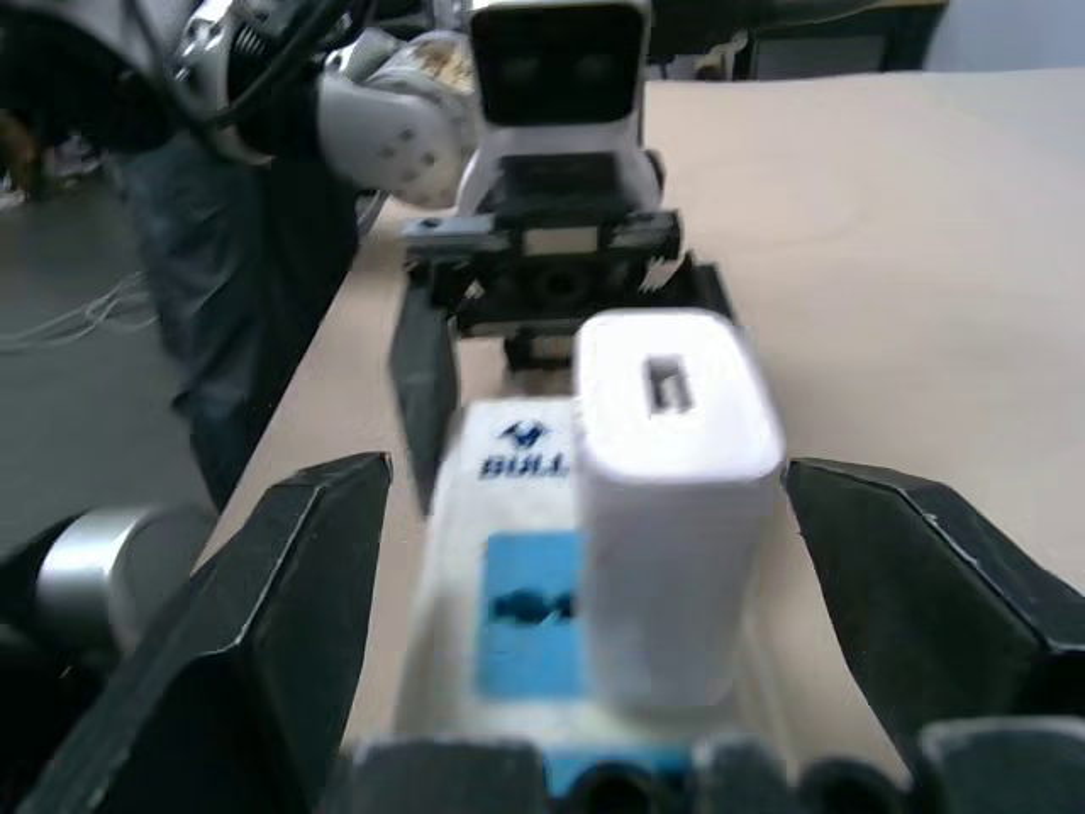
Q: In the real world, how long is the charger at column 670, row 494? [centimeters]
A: 5.9
